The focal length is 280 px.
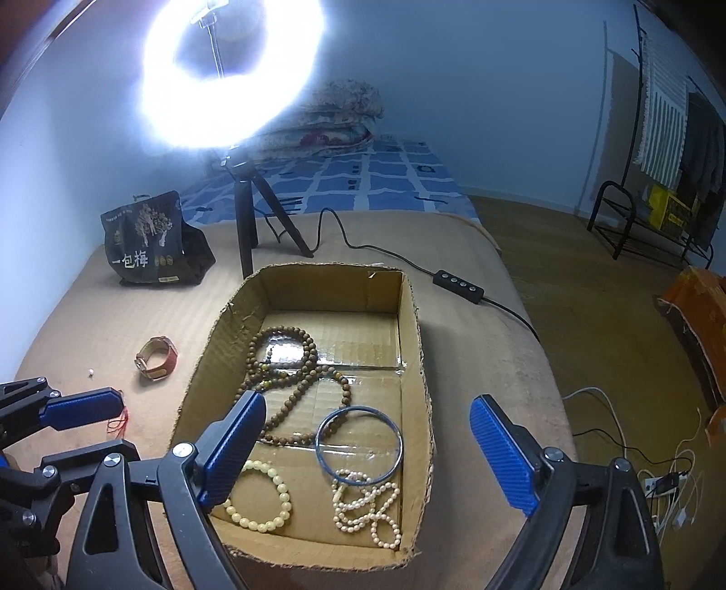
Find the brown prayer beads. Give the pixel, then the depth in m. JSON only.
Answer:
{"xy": [295, 377], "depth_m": 0.255}

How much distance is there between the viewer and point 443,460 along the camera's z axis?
0.20 m

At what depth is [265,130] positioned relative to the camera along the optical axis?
0.87m

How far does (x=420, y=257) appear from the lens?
16.38 inches

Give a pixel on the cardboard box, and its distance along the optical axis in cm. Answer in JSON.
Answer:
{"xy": [420, 363], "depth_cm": 20.2}

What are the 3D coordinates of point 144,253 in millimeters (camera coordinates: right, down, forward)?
(-377, -106, 356)

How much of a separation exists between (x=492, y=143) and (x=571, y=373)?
1.34 metres

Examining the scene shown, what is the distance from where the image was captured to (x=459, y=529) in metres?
0.16

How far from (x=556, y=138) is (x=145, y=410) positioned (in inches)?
80.81

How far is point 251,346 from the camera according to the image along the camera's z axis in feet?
0.88

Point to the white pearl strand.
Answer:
[368, 508]

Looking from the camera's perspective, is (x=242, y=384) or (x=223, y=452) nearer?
(x=223, y=452)

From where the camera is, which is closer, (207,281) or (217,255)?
(207,281)

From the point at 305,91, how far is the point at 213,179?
0.49 m

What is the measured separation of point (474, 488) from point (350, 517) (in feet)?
0.34

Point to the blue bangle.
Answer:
[359, 447]

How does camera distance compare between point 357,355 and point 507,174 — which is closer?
point 357,355

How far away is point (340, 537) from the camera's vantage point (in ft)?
0.51

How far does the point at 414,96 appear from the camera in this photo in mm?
1132

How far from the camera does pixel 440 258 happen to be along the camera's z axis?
414 mm

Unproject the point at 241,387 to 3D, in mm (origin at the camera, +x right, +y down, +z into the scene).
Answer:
(-121, 70, 246)

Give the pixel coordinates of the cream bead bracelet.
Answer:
(257, 497)
